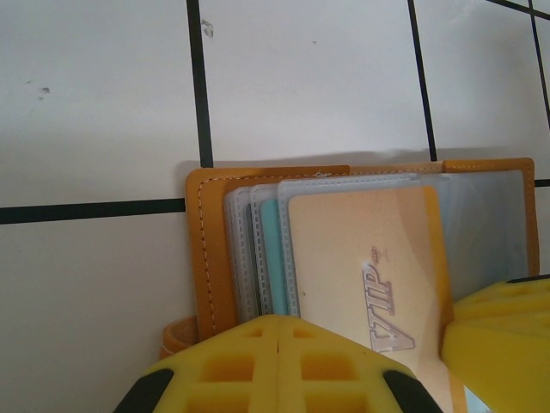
How far is the peach credit card marked VIP from my fingertips? [inches] Reply in plain English. Answer: Estimated at 1.3 inches.
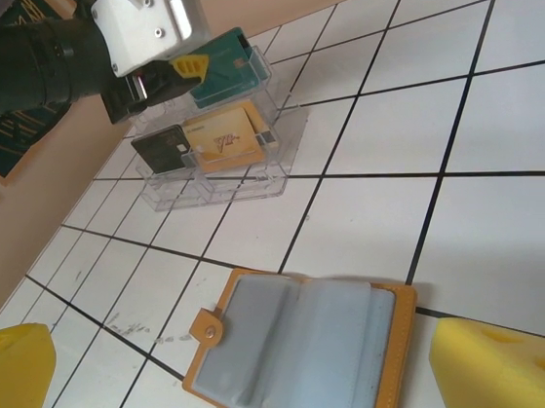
How far is the black VIP card from my fingertips? [inches] Reply in plain English. Answer: Estimated at 14.8 inches.
